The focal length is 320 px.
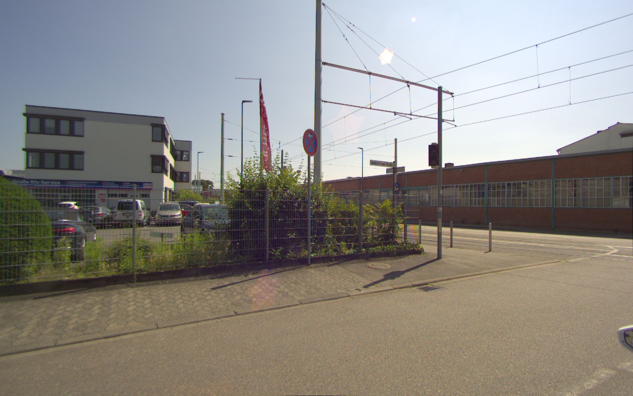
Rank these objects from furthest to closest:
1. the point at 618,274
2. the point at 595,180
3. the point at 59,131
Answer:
1. the point at 59,131
2. the point at 595,180
3. the point at 618,274

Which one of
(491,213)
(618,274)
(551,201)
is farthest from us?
(491,213)

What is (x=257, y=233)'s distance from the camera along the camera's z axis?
24.3 feet

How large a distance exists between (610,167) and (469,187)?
1046 cm

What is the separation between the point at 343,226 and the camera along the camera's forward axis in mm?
8895

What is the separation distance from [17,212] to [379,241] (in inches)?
292

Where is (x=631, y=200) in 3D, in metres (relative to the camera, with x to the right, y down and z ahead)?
(19.89, 0.03, 20.66)

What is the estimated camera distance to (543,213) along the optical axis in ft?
81.0

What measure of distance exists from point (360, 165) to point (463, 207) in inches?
672

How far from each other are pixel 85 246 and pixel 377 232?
22.3 feet

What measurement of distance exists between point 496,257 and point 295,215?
199 inches

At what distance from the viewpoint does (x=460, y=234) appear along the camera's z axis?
13.7 metres

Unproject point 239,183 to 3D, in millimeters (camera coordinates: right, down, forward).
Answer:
(-1940, -383, 7919)

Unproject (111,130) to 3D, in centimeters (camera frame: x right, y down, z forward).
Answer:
(-2285, -741, 3572)

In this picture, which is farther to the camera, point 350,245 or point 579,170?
point 579,170

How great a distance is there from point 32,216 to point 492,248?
34.9 feet

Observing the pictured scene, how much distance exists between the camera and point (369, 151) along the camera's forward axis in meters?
9.36

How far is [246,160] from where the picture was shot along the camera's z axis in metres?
8.50

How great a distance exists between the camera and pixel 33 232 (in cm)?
584

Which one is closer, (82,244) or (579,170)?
(82,244)

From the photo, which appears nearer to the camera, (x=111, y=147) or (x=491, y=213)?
(x=491, y=213)

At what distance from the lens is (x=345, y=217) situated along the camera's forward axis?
8973 millimetres

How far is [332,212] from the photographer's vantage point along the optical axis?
30.0ft
